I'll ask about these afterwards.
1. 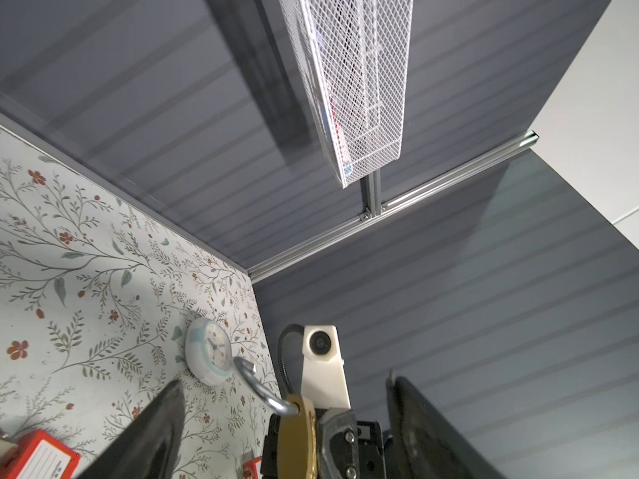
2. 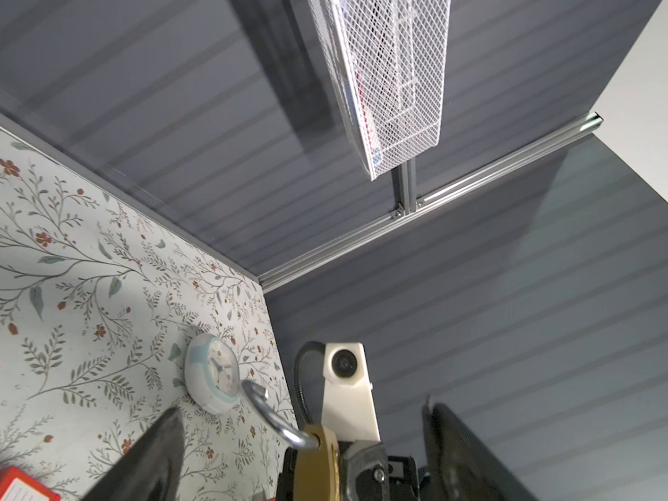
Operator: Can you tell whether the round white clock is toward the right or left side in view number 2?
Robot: left
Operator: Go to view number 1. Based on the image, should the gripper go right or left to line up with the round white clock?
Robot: left
